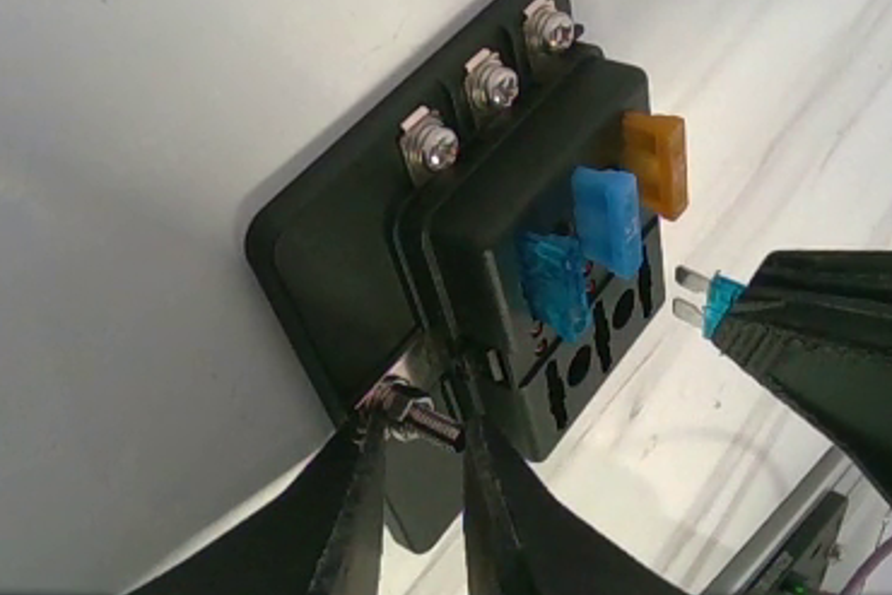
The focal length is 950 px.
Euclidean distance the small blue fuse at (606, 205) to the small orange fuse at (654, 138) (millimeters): 16
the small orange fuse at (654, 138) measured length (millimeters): 17
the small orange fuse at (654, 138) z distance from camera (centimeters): 15.1
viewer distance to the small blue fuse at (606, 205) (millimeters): 145
